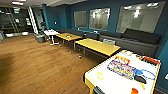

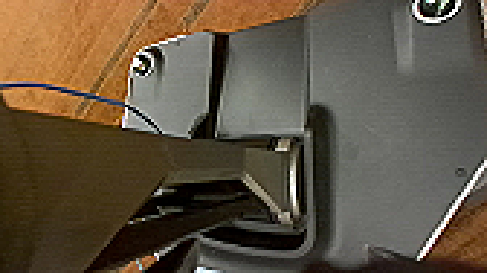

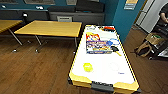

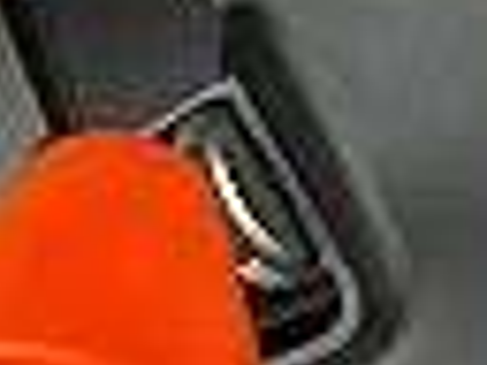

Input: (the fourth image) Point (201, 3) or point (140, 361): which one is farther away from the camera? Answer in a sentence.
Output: Point (201, 3) is the more distant one.
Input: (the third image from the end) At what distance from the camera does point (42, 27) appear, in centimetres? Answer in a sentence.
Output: It's roughly 121.6 centimeters from the lens.
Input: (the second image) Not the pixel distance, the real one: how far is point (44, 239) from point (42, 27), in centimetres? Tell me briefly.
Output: Looks like 150.1 centimeters.
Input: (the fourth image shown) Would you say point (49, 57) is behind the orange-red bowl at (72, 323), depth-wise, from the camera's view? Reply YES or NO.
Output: YES
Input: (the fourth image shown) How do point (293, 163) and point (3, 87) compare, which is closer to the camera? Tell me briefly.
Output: Point (293, 163), it seems.
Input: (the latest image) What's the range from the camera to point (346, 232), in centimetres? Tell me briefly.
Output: 43.0 centimeters from the camera.
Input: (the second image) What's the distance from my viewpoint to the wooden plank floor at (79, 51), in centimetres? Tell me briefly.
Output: Approximately 112.1 centimeters.
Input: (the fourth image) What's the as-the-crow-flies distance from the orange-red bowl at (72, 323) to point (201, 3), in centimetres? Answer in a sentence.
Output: My estimate is 43.7 centimeters.
